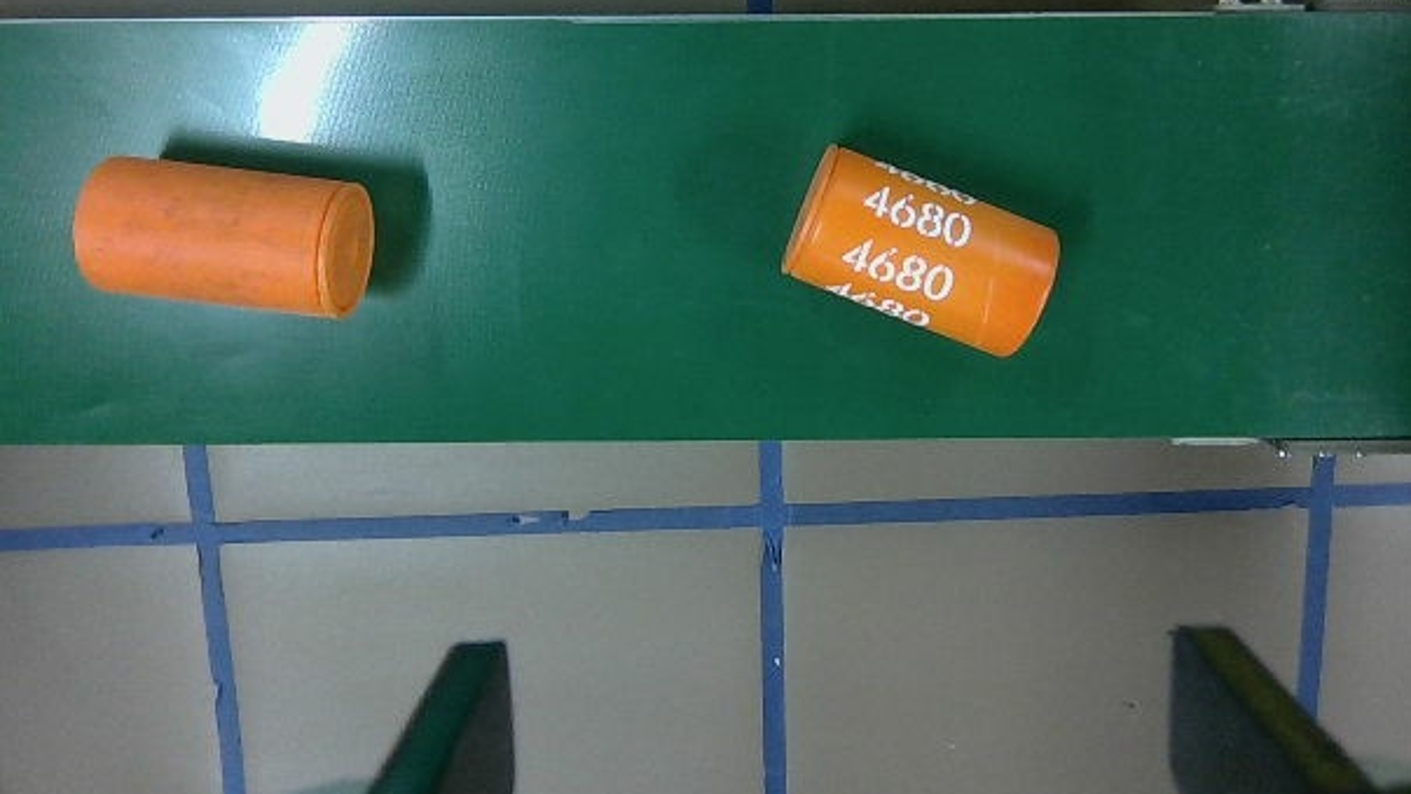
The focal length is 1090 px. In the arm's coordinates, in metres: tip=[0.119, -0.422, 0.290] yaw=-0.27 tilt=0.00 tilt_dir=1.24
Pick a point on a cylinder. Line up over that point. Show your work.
Cylinder: pixel (902, 244)
Spot straight below the gripper: (789, 361)
Gap right in the picture ≈ 0.037 m
Gap up in the picture ≈ 0.043 m
Picture right, in the arm's axes = (cos(yaw), sin(yaw)) = (cos(-0.27), sin(-0.27)) = (0.964, -0.267)
Picture up, in the arm's axes = (-sin(yaw), cos(yaw)) = (0.267, 0.964)
Move = gap right · picture right + gap up · picture up = 0.037 · (0.964, -0.267) + 0.043 · (0.267, 0.964) = (0.047, 0.032) m
Goal = tip + move = (0.119, -0.422) + (0.047, 0.032) = (0.166, -0.390) m
Length of the move = √(0.047² + 0.032²) = 0.057 m
Lined up before the move (within 0.02 m)? 0.057 ≥ 0.02, so no
